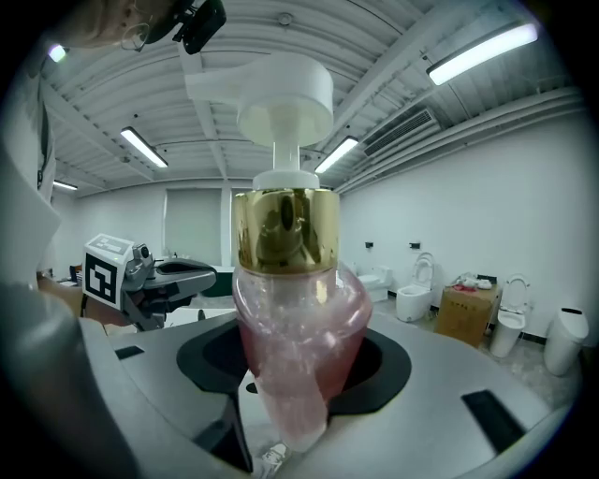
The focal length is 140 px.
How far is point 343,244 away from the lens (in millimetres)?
4103

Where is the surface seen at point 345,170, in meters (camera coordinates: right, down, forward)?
(1.149, -1.697, 3.176)

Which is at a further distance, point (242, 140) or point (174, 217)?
point (174, 217)

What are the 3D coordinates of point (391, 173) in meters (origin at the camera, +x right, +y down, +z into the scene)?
(1.817, -1.299, 2.332)

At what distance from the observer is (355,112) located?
1.413 metres

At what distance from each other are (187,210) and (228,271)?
184.9 cm

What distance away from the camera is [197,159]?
2.238 meters

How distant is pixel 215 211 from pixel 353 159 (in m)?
3.334

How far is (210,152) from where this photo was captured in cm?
211.3

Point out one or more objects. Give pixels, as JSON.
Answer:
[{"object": "bottle", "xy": [288, 349]}]

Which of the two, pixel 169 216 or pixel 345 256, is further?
pixel 345 256

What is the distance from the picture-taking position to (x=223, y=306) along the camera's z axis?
216.2 centimetres

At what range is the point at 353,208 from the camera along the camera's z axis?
11.853 feet

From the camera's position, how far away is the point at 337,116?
4.558 ft

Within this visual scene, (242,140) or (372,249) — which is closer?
(242,140)

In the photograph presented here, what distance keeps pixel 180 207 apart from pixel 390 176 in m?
4.773

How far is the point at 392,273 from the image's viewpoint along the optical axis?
8.220 feet

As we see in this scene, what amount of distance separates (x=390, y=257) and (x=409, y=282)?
0.611 meters
